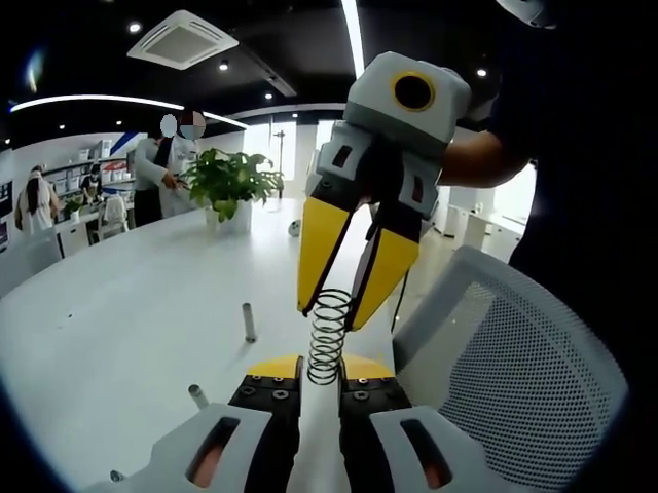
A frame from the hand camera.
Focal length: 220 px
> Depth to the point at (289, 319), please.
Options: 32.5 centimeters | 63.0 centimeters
32.5 centimeters
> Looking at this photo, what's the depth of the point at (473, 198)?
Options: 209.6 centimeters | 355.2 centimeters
355.2 centimeters
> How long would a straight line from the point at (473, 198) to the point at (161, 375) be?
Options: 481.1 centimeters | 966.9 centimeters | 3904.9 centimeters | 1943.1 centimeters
481.1 centimeters
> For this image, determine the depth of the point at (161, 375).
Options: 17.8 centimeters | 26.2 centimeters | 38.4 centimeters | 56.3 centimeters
17.8 centimeters
